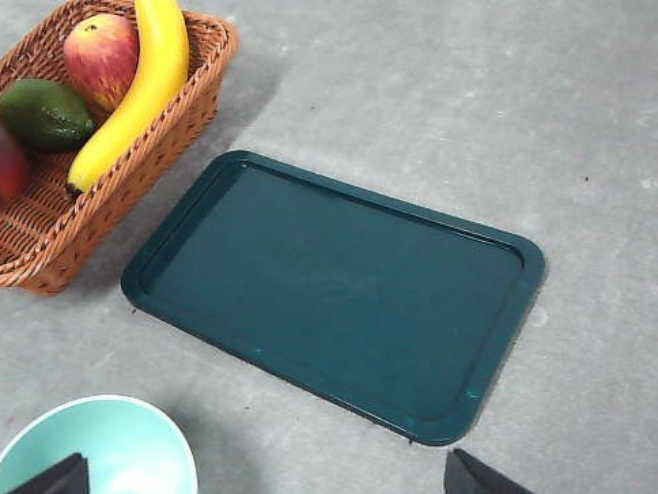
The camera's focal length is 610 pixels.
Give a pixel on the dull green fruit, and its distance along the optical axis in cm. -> x=44, y=116, 49.4 cm
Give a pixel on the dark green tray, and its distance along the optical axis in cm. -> x=336, y=291, 42.2 cm
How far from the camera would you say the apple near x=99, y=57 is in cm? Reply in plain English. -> Its depth is about 49.9 cm.
